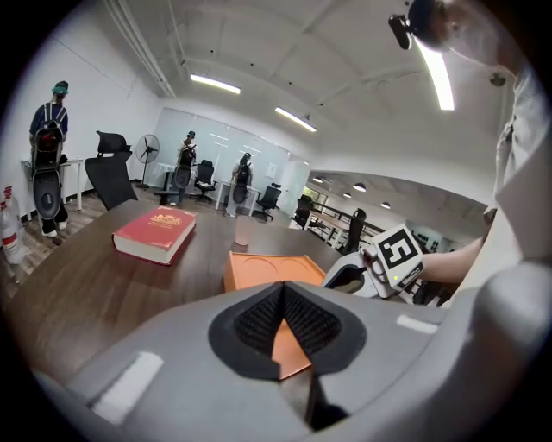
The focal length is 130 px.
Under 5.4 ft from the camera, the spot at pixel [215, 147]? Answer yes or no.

no

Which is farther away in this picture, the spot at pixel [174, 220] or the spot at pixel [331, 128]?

the spot at pixel [331, 128]

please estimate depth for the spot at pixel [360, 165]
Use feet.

about 9.9 ft

